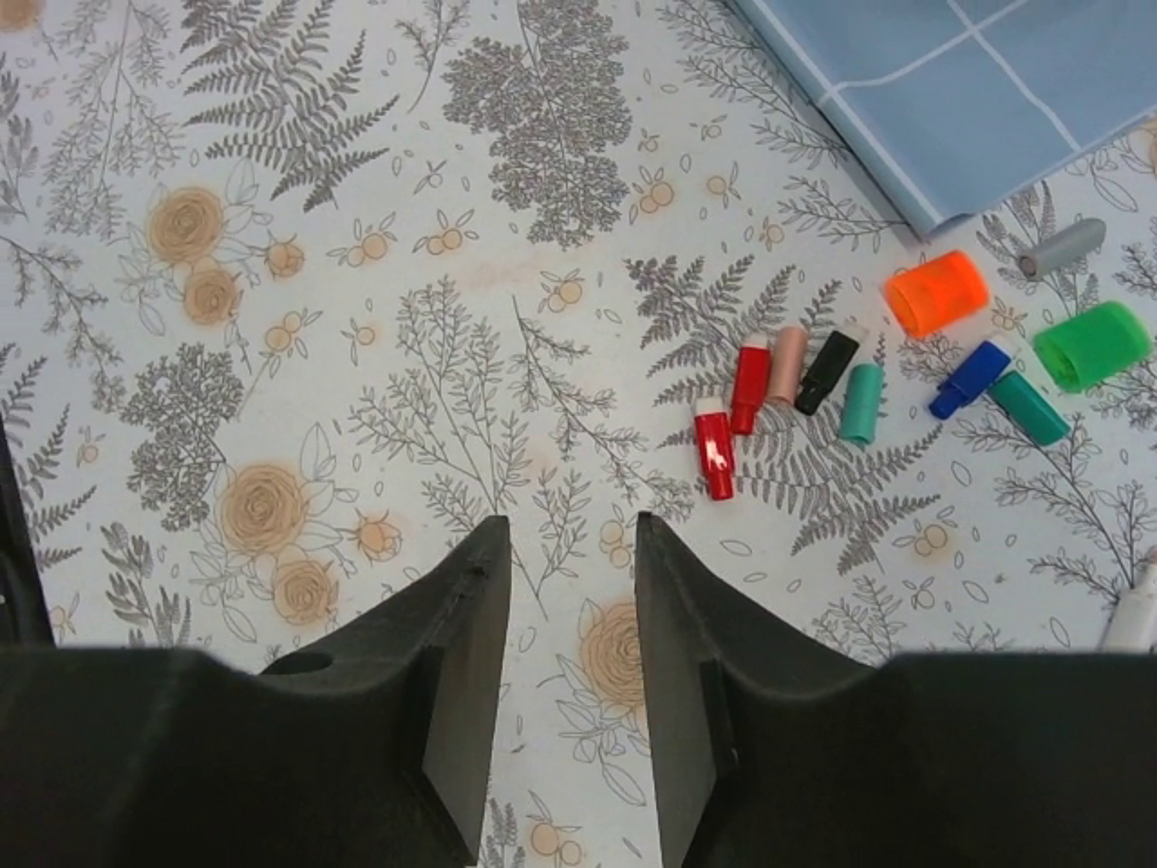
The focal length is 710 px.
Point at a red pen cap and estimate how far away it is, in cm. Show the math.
Pixel: (713, 429)
Opposite edges: (708, 399), (723, 499)
Apparent size = √((723 - 708)² + (499 - 399)²) = 101 px
Real size ≈ 4.1 cm
Depth = focal length · real size / apparent size = 710 · 4.1 / 101 = 28.8 cm
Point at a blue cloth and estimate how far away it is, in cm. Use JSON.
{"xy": [962, 100], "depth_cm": 30.1}
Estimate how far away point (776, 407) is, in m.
0.288
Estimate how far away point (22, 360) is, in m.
0.337
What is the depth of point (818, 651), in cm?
7.9
